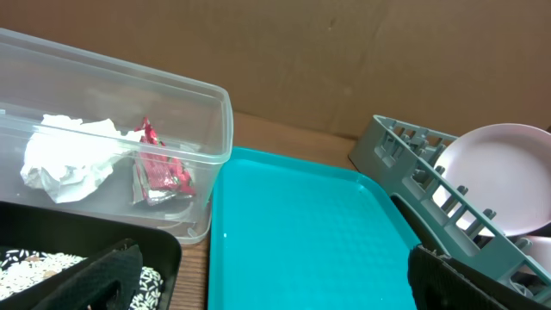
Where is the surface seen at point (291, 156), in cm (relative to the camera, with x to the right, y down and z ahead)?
(2.7, 0.1, 52.9)

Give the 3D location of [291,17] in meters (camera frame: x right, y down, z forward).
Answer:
(0.028, -0.264, 0.532)

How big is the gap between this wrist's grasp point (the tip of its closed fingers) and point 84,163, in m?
0.228

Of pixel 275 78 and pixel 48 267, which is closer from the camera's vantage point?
pixel 48 267

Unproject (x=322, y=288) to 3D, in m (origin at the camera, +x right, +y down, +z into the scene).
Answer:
(0.049, 0.141, 0.297)

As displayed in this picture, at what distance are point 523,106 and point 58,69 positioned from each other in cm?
102.7

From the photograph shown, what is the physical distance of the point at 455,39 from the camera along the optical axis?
0.614 metres

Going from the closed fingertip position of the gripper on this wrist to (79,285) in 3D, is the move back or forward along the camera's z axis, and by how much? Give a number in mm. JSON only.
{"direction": "back", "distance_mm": 29}

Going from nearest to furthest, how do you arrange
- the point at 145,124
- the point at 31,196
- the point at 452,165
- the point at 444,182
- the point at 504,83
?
the point at 31,196
the point at 145,124
the point at 444,182
the point at 452,165
the point at 504,83

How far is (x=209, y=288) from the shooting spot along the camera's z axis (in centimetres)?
24.2

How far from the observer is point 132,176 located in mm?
263

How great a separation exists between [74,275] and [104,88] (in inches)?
14.50

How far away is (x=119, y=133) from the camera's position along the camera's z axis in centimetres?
37.2

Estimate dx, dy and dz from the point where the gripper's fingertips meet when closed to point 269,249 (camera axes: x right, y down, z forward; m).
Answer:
(-0.008, 0.073, 0.223)

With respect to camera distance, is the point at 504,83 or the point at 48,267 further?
the point at 504,83

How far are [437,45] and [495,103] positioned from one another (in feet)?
0.896

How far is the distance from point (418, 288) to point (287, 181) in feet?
1.174

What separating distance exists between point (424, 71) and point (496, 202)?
13.61 inches

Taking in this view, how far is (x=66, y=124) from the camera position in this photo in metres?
0.323

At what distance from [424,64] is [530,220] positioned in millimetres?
392

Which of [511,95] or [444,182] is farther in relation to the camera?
[511,95]

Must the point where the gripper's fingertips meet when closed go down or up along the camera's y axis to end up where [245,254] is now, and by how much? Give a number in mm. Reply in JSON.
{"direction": "down", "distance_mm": 73}

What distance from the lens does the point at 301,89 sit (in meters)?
0.614

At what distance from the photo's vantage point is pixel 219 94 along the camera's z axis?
0.386 m

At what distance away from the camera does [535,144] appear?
1.347ft

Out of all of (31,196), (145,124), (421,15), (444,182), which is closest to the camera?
(31,196)

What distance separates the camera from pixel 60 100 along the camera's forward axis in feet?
1.197
